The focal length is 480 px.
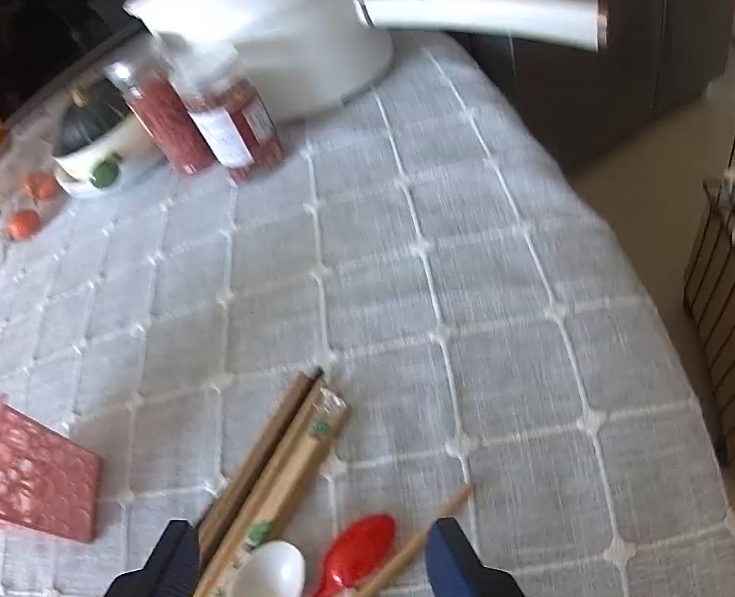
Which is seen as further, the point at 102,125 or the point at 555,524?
the point at 102,125

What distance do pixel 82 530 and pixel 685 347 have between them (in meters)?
0.69

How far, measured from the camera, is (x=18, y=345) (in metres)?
0.38

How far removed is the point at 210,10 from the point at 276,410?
326 mm

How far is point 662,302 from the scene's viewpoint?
0.58m

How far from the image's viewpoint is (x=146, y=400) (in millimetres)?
305

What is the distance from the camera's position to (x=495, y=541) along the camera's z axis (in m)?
0.20

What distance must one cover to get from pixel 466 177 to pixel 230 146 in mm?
191

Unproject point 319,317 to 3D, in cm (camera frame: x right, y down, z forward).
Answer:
(-3.1, 1.2, 30.9)

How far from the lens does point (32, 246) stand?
1.558 feet

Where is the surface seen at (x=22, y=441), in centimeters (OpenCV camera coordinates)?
(-20.5, 7.5, 21.9)

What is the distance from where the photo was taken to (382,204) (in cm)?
35.5

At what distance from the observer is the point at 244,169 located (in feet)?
1.31

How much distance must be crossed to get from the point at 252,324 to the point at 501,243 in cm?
17.7

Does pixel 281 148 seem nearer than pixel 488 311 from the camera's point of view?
No

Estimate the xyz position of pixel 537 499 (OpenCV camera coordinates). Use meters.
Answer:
(0.087, 0.095, 0.210)

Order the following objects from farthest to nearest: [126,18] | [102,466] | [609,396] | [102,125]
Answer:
[126,18] > [102,125] > [102,466] > [609,396]

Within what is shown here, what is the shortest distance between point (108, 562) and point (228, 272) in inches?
9.01

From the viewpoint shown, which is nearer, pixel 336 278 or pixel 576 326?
pixel 576 326

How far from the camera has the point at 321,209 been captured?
0.37 metres

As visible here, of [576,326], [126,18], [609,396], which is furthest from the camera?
[126,18]

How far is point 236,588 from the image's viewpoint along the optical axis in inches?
8.05

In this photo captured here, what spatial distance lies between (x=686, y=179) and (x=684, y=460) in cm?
71.8
